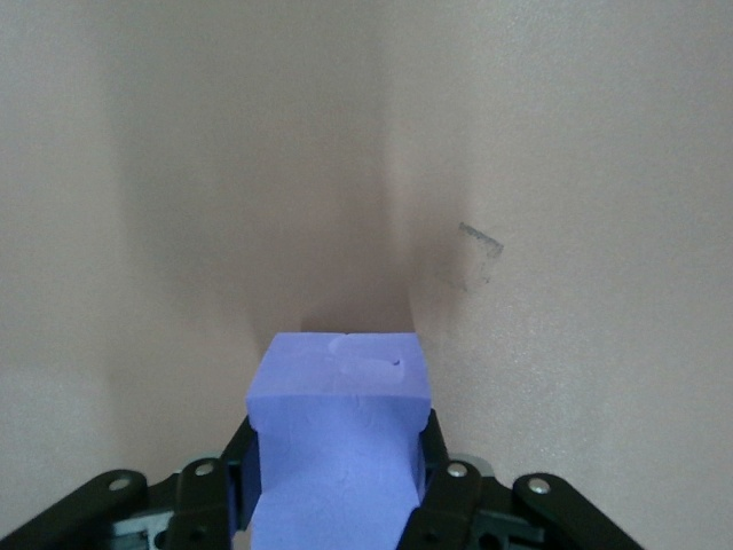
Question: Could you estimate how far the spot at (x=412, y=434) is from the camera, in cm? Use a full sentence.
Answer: In camera coordinates, the spot at (x=412, y=434) has a depth of 13.4 centimetres.

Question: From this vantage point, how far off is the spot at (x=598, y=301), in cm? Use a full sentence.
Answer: Along the camera's viewing axis, the spot at (x=598, y=301) is 17.7 centimetres out.

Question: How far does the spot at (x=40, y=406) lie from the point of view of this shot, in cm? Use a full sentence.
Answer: The depth of the spot at (x=40, y=406) is 22.1 centimetres.

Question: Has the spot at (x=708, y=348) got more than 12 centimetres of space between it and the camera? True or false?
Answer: true

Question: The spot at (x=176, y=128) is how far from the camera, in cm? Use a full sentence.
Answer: The distance between the lens and the spot at (x=176, y=128) is 18.5 centimetres.

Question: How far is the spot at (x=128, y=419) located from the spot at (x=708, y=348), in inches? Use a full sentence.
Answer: The Euclidean distance from the spot at (x=128, y=419) to the spot at (x=708, y=348) measures 10.2 inches.

